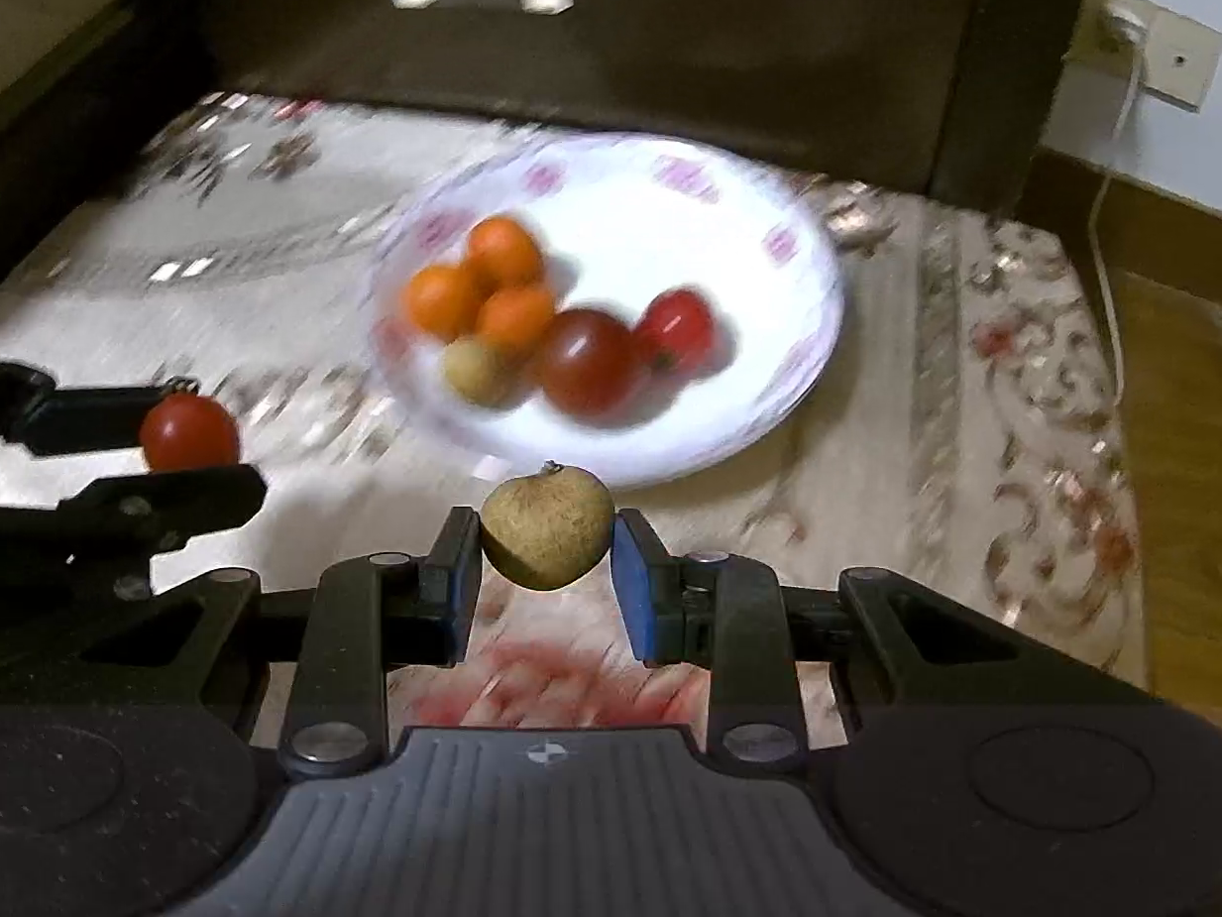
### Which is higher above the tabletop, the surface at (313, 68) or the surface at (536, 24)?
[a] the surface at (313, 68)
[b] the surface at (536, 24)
[b] the surface at (536, 24)

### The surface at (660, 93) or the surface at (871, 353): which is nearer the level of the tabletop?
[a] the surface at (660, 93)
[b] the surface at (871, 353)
[b] the surface at (871, 353)

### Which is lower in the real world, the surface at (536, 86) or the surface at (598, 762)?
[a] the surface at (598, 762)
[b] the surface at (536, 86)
[b] the surface at (536, 86)

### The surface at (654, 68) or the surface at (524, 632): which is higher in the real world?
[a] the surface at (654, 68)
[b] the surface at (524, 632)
[a] the surface at (654, 68)

